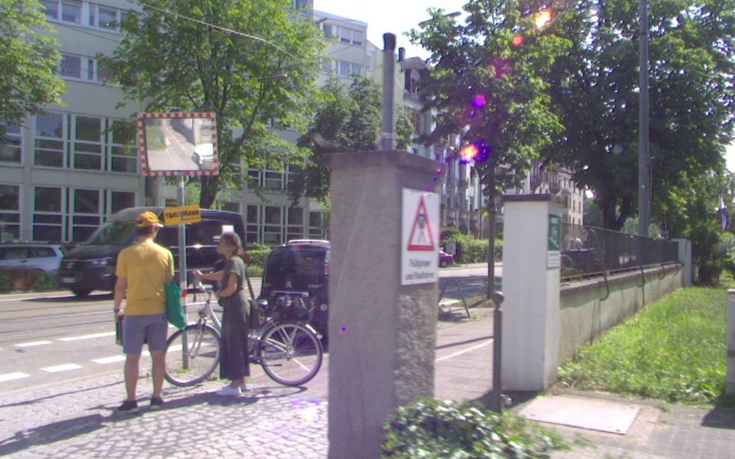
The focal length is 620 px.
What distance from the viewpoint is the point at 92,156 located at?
37.4 metres

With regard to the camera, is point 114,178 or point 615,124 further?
point 114,178

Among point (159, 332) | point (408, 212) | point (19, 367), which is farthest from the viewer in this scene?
point (19, 367)

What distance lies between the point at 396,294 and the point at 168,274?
126 inches

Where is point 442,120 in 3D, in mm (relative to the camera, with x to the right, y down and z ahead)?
(2321, -3199, 18817)

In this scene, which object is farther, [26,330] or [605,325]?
[26,330]

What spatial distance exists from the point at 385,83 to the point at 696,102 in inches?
1066

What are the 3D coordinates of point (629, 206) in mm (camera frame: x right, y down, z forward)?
(14024, -1202, 32562)

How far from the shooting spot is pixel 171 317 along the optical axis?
19.0 feet

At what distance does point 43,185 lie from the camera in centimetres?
3213

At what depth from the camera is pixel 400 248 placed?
3.38 metres

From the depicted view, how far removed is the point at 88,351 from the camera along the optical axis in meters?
9.08

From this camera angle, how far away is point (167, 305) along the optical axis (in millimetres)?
5835

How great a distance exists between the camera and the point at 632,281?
1099 cm

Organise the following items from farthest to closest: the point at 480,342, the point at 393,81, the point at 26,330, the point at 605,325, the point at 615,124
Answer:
the point at 615,124 > the point at 26,330 > the point at 480,342 > the point at 605,325 > the point at 393,81

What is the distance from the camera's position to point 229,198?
1623 inches

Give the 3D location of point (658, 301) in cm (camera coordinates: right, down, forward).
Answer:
(698, 165, 1452)

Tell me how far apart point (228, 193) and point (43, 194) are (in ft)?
36.9

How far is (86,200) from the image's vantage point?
35271 mm

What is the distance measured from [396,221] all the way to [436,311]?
0.68 meters

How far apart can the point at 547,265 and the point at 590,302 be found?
7.90 feet

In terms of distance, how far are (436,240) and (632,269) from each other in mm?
9686

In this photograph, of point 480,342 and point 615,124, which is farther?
point 615,124
